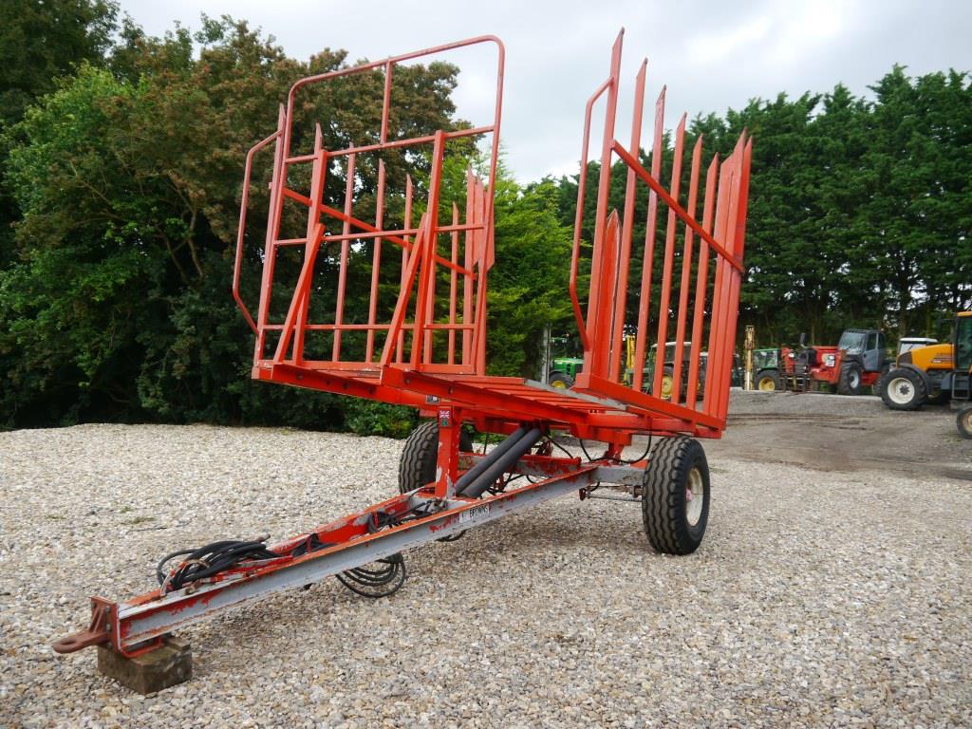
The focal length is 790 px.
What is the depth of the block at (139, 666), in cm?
324.2
